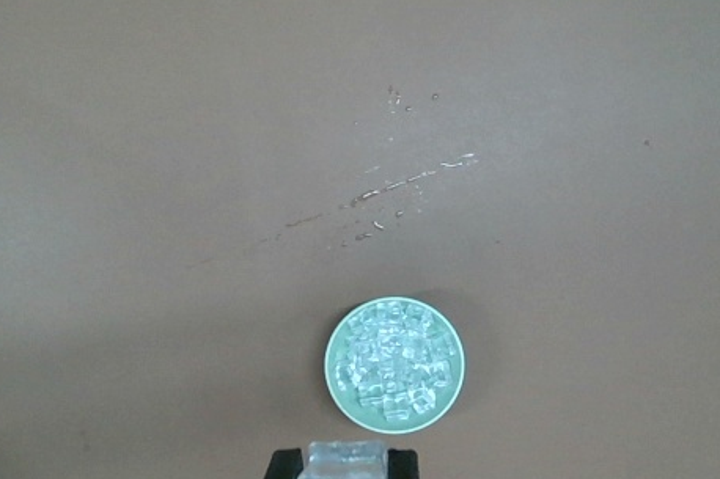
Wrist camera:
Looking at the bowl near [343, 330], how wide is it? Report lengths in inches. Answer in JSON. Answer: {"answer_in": 5}
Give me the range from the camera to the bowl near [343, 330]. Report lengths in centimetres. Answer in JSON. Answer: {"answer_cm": 59}
